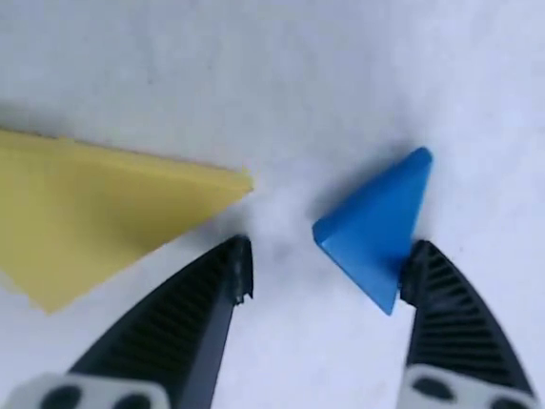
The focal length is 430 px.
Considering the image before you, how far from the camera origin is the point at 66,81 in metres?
0.103

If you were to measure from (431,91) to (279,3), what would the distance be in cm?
4.0

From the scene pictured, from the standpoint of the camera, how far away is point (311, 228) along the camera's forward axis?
12.0 centimetres

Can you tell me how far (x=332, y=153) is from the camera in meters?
0.108

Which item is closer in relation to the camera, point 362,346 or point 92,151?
point 92,151

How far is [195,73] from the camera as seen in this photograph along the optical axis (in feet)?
0.329

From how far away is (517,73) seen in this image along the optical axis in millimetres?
99

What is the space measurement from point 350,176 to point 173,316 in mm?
56

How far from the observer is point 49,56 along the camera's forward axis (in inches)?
3.94

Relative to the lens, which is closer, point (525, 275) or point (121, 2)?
point (121, 2)

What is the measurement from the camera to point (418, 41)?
0.311 feet

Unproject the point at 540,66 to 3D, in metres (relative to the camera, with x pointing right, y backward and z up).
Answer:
(0.062, -0.099, 0.032)

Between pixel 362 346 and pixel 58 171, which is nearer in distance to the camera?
pixel 58 171

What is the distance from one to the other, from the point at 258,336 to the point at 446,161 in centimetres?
7.7

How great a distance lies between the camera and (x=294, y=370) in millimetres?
144

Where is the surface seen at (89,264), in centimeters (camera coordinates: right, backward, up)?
(-5.1, -12.2, -1.7)

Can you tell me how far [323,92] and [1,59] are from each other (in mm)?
74
